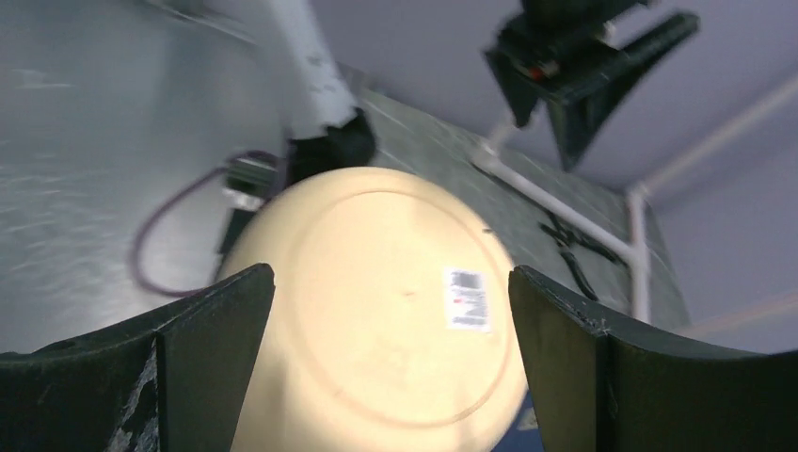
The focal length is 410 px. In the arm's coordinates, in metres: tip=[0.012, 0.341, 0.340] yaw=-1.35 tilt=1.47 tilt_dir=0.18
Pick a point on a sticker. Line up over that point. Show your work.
Sticker: pixel (464, 282)
Going straight down, the gripper lands at: (333, 342)
Gap right in the image ≈ 0.082 m
Gap up in the image ≈ 0.048 m
Image right, in the arm's axes = (cos(yaw), sin(yaw)) = (cos(-1.35), sin(-1.35)) = (0.219, -0.976)
Image up, in the arm's axes = (-sin(yaw), cos(yaw)) = (0.976, 0.219)
Move = gap right * image right + gap up * image up = 0.082 * (0.219, -0.976) + 0.048 * (0.976, 0.219) = (0.065, -0.070) m
New position = tip + move = (0.012, 0.341) + (0.065, -0.070) = (0.077, 0.271) m
Distance to move = sqrt(0.065^2 + (-0.070)^2) = 0.096 m
Lined up before the move (within 0.02 m)? 0.096 >= 0.02, so no
